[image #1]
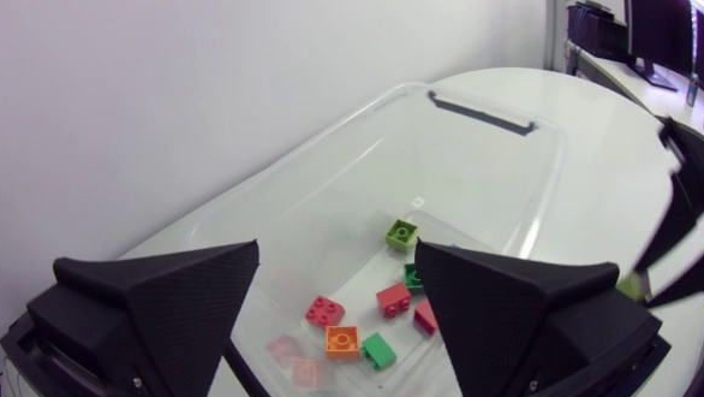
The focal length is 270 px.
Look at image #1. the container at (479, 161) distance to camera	10.9 inches
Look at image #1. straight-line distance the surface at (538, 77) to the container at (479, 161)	24.7 inches
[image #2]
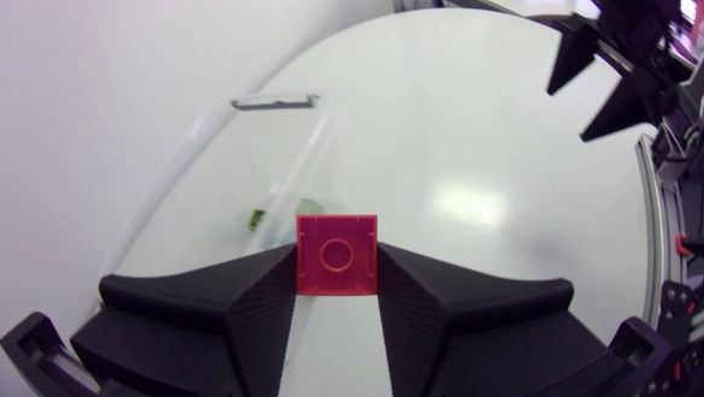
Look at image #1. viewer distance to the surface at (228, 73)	15.4 inches
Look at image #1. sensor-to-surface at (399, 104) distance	11.0 inches
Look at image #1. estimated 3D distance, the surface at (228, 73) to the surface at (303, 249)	13.1 inches
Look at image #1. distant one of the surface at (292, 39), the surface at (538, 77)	The surface at (538, 77)
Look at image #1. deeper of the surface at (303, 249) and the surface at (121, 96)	The surface at (121, 96)
